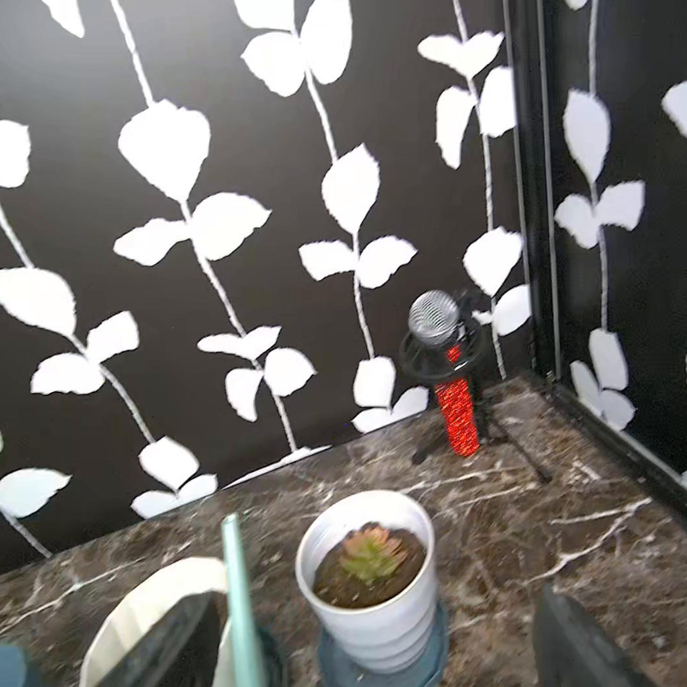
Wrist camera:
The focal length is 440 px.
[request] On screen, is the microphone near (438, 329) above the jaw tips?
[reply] Yes.
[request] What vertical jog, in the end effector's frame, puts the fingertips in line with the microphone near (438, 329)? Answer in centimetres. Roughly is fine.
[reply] The gripper should go 9 centimetres down.
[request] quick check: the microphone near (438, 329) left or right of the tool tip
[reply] Confirmed: right.
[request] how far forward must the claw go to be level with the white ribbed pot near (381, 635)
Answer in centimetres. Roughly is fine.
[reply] Something like 17 centimetres.
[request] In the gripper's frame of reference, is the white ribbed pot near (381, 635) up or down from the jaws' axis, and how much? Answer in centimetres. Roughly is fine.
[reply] You'd move 28 centimetres down.
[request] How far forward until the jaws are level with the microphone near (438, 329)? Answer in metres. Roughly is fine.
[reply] I'd say 0.36 metres.
